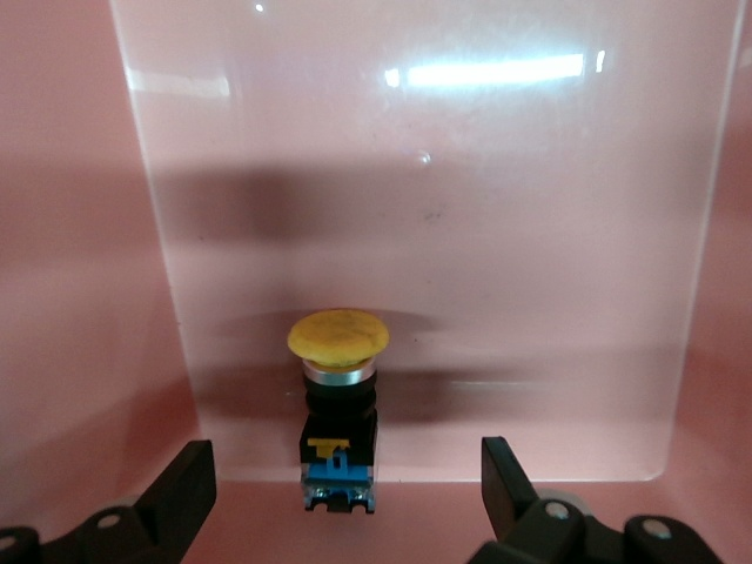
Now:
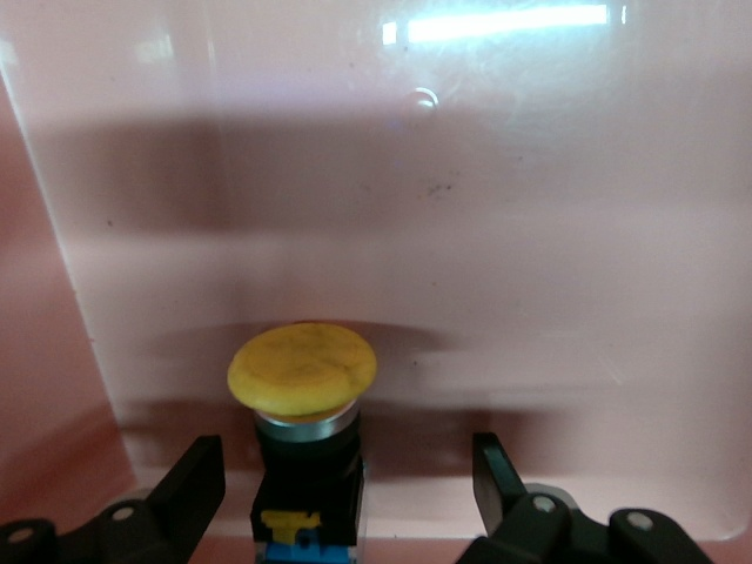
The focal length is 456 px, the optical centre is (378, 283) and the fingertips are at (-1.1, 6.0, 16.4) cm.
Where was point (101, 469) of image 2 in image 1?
[179, 418]
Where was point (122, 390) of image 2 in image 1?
[198, 361]
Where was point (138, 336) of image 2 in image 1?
[213, 320]
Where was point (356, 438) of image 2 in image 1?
[373, 391]
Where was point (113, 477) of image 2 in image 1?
[187, 425]
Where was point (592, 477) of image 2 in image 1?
[551, 426]
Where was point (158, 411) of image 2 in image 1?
[226, 375]
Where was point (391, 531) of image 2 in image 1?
[397, 476]
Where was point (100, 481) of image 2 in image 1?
[179, 426]
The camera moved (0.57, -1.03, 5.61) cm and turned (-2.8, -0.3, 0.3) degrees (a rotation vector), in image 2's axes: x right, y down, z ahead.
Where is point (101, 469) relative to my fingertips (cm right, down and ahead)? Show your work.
Match in image 1: (179, 418)
Lens distortion: small
With the camera's turn undone = (179, 418) rotated by (2.8, 0.3, -0.3) degrees = (185, 395)
Parallax in x = 185 − 101 = 84 px
Pixels from centre = 185 − 378 = -193 px
Depth = (focal length × move right − pixels from centre × move ahead) / parallax = (456 × 0.57 − (-193) × 5.61) / 84 = (259.92 − (-1082.73)) / 84 = 1342.65 / 84 = 16.0 cm
Right of the camera = (x − centre x) × depth / focal length = (101 − 378) × 16.0 / 456 = -9.7 cm
Down from the camera = (y − centre y) × depth / focal length = (469 − 283) × 16.0 / 456 = 6.5 cm
Offset = (right, down, depth) − fingertips = (-9.7, 6.5, 16.0) − (-1.1, 6.0, 16.4) = (-8.6, 0.5, -0.4) cm
Would the fingertips close on that exact spot? no
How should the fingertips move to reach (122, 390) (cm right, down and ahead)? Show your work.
Match in image 1: (198, 361)
Lens distortion: small
With the camera's turn undone = (198, 361) rotated by (2.8, 0.3, -0.3) degrees = (202, 339)
Parallax in x = 202 − 122 = 80 px
Pixels from centre = 202 − 378 = -176 px
Depth = (focal length × move right − pixels from centre × move ahead) / parallax = (456 × 0.57 − (-176) × 5.61) / 80 = (259.92 − (-987.36)) / 80 = 1247.28 / 80 = 15.6 cm
Right of the camera = (x − centre x) × depth / focal length = (122 − 378) × 15.6 / 456 = -8.8 cm
Down from the camera = (y − centre y) × depth / focal length = (390 − 283) × 15.6 / 456 = 3.7 cm
Offset = (right, down, depth) − fingertips = (-8.8, 3.7, 15.6) − (-1.1, 6.0, 16.4) = (-7.7, -2.3, -0.8) cm
Would the fingertips close on that exact spot? no
